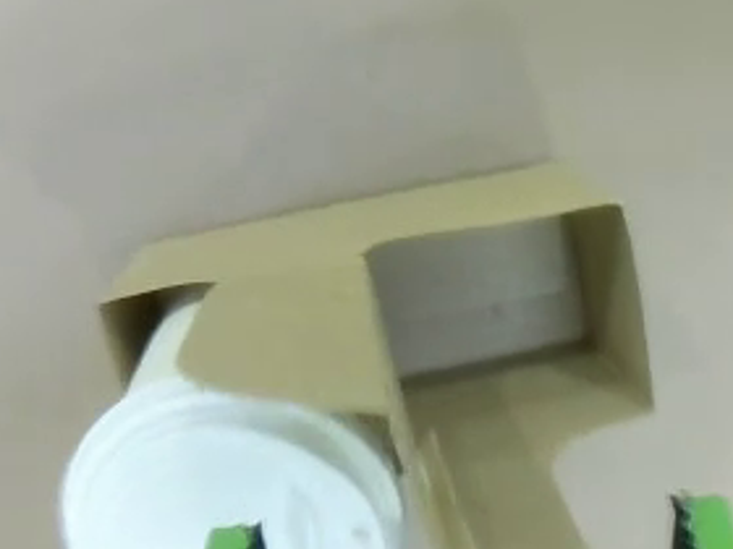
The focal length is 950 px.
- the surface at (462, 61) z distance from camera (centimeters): 38
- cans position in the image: Not in view
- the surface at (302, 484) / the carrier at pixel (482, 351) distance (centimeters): 22
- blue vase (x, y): Not visible
